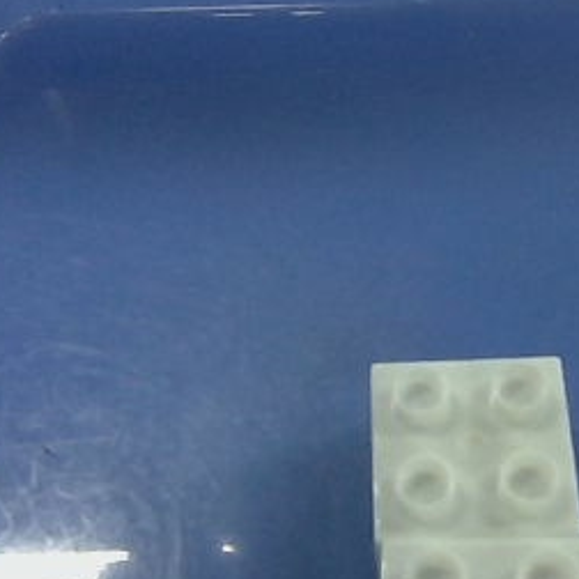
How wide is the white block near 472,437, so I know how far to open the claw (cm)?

3.1 cm.

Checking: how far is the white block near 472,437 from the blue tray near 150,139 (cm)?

11.0 cm.

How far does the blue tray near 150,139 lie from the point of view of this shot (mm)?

234 mm.

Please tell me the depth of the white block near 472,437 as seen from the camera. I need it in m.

0.171 m.

